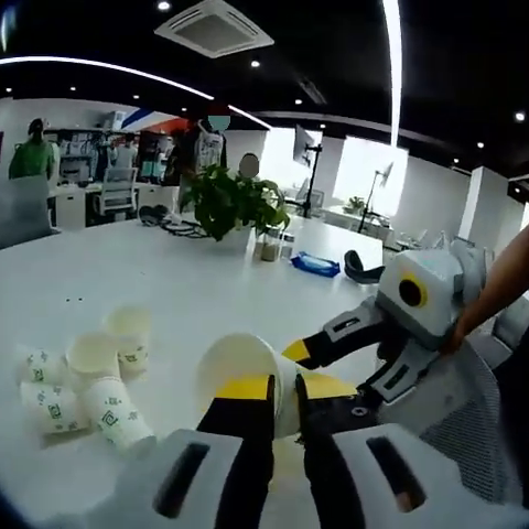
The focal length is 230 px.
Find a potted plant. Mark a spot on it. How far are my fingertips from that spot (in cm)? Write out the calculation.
Where the fingertips would meet: at (278, 353), depth ≈ 12.4 cm
Potted plant: at (229, 203), depth ≈ 70.7 cm
Forward = object depth − fingertip depth = 70.7 − 12.4 = 58.3 cm
Right of the fingertips ≈ -16.7 cm
Down from the fingertips ≈ -24.2 cm
Total distance = √(forward² + right² + down²) = √(58.3² + (-16.7)² + (-24.2)²) = 65.3 cm
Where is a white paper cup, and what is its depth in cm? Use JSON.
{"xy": [127, 324], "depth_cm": 26.3}
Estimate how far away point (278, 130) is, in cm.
555.0
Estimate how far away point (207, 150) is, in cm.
151.4
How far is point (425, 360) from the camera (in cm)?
15.3
